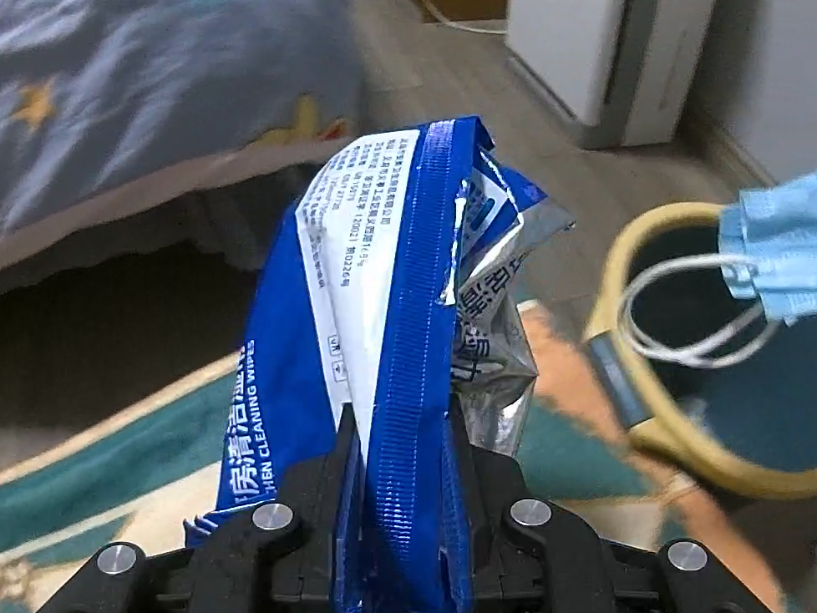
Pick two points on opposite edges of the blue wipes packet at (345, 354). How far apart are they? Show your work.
True size ~ 8.3 cm
Endpoints: (247, 325), (526, 408)
Size in the image = sqrt((526 - 247)**2 + (408 - 325)**2) = 291 px
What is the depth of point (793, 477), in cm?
23.2
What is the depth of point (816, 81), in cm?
56.4
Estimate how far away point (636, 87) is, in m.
0.785
